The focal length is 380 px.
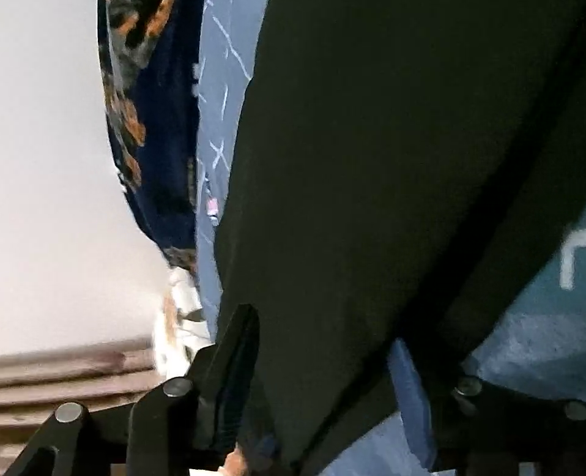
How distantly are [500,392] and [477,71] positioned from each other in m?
0.067

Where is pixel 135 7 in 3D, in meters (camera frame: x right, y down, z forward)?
(-0.204, -0.284, 0.381)

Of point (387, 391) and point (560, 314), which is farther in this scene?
point (387, 391)

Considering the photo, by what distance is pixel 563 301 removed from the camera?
2.26 inches

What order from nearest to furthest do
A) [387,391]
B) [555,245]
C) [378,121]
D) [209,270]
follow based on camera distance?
1. [555,245]
2. [378,121]
3. [387,391]
4. [209,270]

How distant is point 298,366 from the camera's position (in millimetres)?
193

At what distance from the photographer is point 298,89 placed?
0.132 meters

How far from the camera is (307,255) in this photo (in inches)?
6.12

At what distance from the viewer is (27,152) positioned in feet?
2.055

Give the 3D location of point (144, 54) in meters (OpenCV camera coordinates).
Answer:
(-0.196, -0.232, 0.417)

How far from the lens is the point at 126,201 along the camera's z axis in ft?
2.653

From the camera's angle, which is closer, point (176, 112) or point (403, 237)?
point (403, 237)

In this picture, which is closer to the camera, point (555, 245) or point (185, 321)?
point (555, 245)

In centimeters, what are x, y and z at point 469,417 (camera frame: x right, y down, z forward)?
(3.4, 3.6, 6.3)

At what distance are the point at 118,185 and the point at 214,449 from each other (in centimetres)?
80.9

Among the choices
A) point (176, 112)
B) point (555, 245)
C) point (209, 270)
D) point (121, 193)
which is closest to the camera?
point (555, 245)

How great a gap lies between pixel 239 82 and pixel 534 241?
254 millimetres

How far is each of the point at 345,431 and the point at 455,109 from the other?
6.07 inches

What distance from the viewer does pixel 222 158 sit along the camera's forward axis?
1.211ft

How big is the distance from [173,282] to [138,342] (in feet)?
1.624

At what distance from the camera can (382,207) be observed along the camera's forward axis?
103 millimetres

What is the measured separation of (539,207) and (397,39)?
0.054 meters

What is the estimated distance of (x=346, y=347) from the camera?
0.138m
